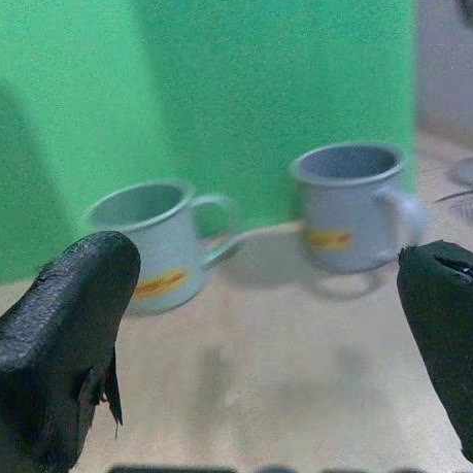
Operator: Compared to 15 cm, is the mug at column 356, row 202 wider?
Robot: No.
Operator: Say the depth of the mug at column 356, row 202. [centimeters] Roughly is fine.
Robot: 30
